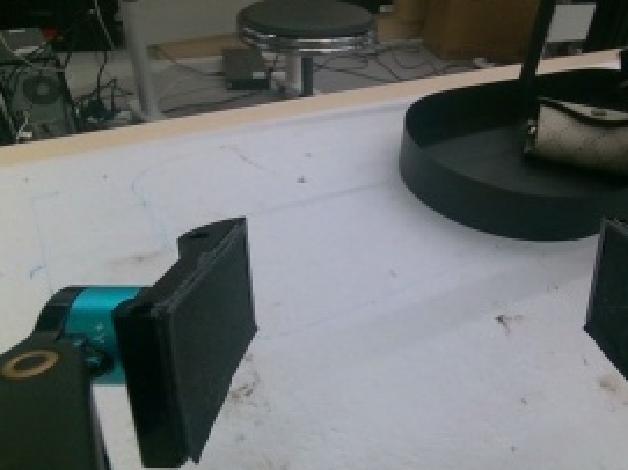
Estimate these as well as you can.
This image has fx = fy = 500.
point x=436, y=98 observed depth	14in
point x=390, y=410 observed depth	7in
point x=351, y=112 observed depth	16in
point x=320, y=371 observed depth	8in
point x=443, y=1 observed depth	96in
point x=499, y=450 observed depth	7in
